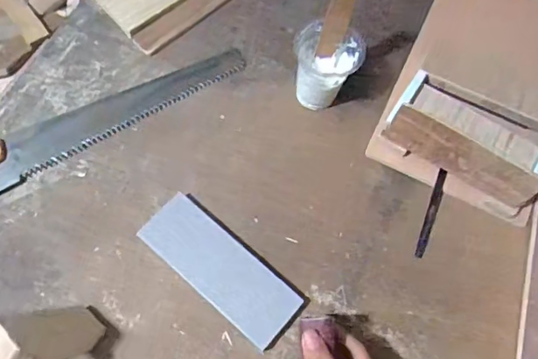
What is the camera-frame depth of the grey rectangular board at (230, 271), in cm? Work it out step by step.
Opposite edges: (159, 210), (284, 328)
Real size parallel to the image plane ~ 17.2 cm
Apparent size = sqrt((284 - 159)**2 + (328 - 210)**2) = 172 px
Focal length ~ 520 px
Depth = focal length * real size / apparent size = 520 * 17.2 / 172 = 52.0 cm
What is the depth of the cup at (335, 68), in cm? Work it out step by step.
Opposite edges: (319, 19), (319, 109)
Real size parallel to the image plane ~ 10.0 cm
Apparent size = 109 - 19 = 90 px
Depth = focal length * real size / apparent size = 520 * 10.0 / 90 = 57.8 cm
